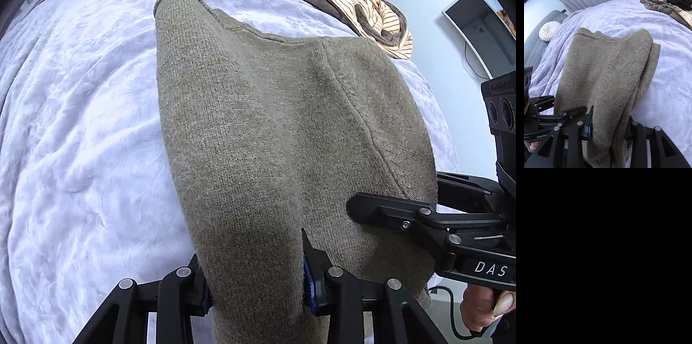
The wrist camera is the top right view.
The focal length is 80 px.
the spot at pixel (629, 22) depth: 35.7 cm
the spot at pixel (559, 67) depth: 50.2 cm
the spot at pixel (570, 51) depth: 18.0 cm
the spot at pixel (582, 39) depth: 19.6 cm
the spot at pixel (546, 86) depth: 49.4 cm
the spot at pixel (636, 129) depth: 6.7 cm
